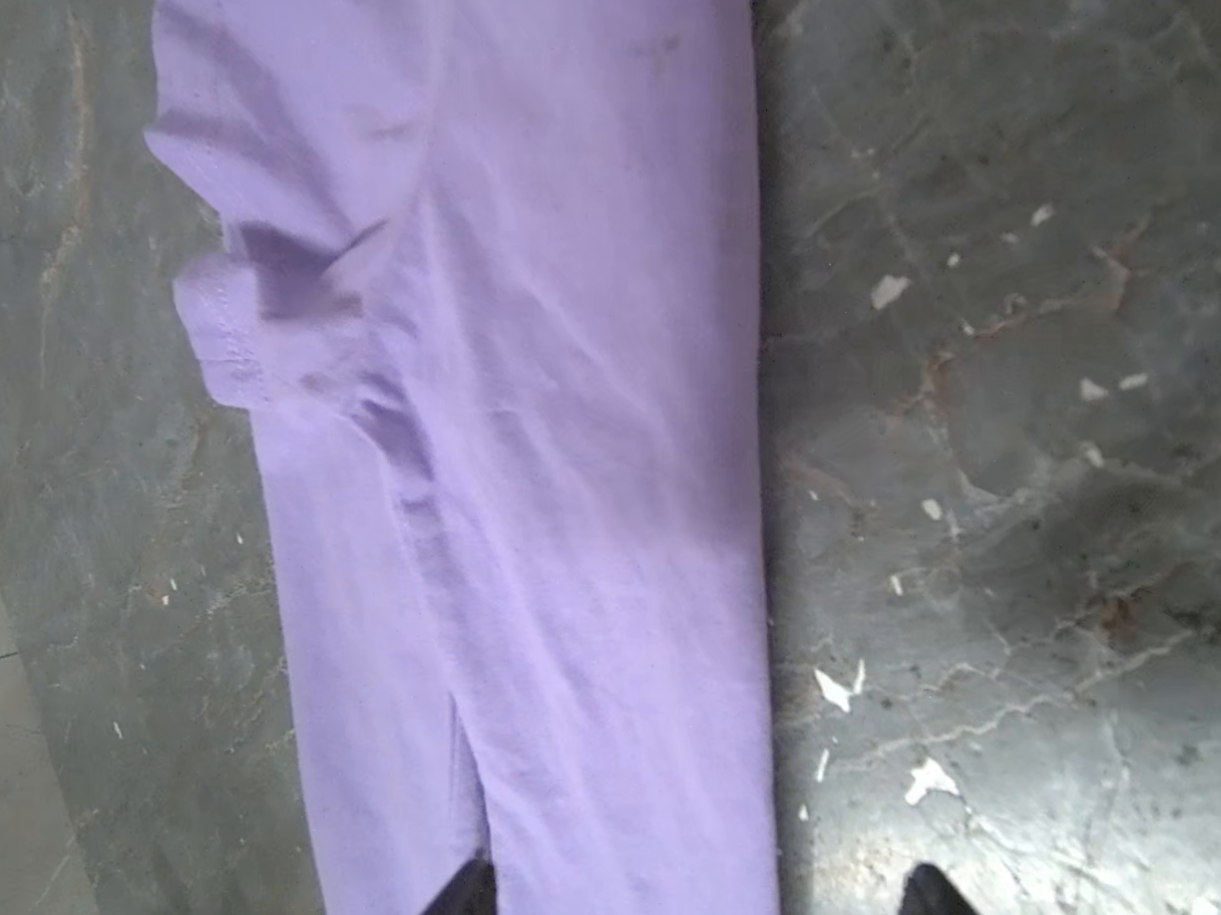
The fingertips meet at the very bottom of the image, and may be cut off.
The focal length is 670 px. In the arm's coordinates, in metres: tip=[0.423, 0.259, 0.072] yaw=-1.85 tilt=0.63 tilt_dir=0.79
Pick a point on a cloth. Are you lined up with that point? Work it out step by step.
Cloth: at (459, 99)
Where the gripper would land if lowered vertically: (840, 718)
Gap right in the picture ≈ -0.085 m
Gap up in the picture ≈ 0.123 m
Picture right, in the arm's axes = (cos(yaw), sin(yaw)) = (cos(-1.85), sin(-1.85)) = (-0.276, -0.961)
Picture up, in the arm's axes = (-sin(yaw), cos(yaw)) = (0.961, -0.276)
Move = gap right * picture right + gap up * picture up = -0.085 * (-0.276, -0.961) + 0.123 * (0.961, -0.276) = (0.142, 0.048) m
Goal = tip + move = (0.423, 0.259) + (0.142, 0.048) = (0.565, 0.307) m
Distance to move = sqrt(0.142^2 + 0.048^2) = 0.150 m
Lined up (within 0.02 m)? 0.150 >= 0.02, so no
